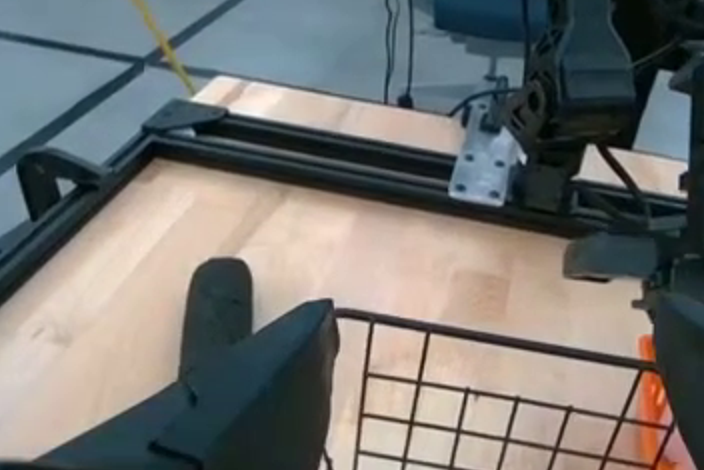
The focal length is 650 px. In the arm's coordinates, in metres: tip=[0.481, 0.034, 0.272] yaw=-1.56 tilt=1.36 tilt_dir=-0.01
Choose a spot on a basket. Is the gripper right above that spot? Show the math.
Basket: at (483, 465)
Where the gripper would land: below the picture
Gap right in the picture ≈ 0.047 m
Gap up in the picture ≈ 0.165 m
Picture right, in the arm's axes = (cos(yaw), sin(yaw)) = (cos(-1.56), sin(-1.56)) = (0.011, -1.000)
Picture up, in the arm's axes = (-sin(yaw), cos(yaw)) = (1.000, 0.011)
Move = gap right * picture right + gap up * picture up = 0.047 * (0.011, -1.000) + 0.165 * (1.000, 0.011) = (0.166, -0.045) m
New position = tip + move = (0.481, 0.034) + (0.166, -0.045) = (0.647, -0.011) m
Distance to move = sqrt(0.166^2 + (-0.045)^2) = 0.172 m
Lined up (within 0.02 m)? 0.172 >= 0.02, so no
